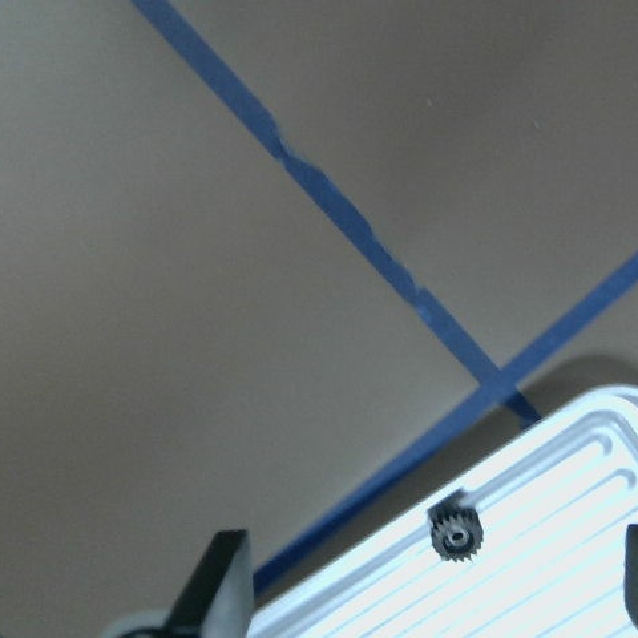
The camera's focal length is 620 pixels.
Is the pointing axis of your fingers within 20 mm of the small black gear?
No

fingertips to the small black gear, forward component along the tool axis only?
86 mm

